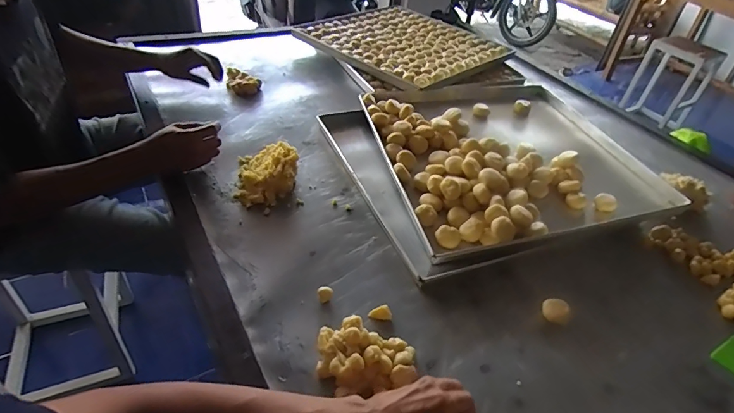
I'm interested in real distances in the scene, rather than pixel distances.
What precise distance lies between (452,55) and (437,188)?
636mm

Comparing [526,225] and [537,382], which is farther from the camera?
[526,225]

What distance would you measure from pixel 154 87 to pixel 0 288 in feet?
2.692

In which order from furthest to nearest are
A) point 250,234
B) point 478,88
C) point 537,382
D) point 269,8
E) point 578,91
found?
point 269,8
point 578,91
point 478,88
point 250,234
point 537,382

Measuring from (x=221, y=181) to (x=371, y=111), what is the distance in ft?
1.158

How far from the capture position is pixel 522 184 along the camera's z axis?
805 millimetres

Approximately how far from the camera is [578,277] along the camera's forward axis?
0.686 m

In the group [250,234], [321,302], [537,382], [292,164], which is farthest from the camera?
[292,164]

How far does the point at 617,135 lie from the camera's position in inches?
43.88

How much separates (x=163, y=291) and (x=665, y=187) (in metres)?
1.393

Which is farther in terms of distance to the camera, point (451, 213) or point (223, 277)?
point (451, 213)

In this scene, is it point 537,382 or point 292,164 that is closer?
point 537,382

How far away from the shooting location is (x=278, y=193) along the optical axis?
77.6cm

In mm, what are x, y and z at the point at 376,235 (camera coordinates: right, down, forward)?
(17, 50, 740)

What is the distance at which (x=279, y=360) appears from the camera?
0.553 m

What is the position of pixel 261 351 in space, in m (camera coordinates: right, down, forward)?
(-0.136, 0.187, 0.560)

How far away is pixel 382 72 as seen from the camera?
3.609ft

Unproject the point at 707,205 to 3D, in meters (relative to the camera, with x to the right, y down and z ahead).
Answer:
(0.692, -0.002, 0.859)

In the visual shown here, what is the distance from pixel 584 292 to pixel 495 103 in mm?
569

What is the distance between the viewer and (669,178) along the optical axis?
86.5cm

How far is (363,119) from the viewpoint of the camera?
0.978 m

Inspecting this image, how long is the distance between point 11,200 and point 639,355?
0.986 meters

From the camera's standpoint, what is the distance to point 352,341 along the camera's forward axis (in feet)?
1.762
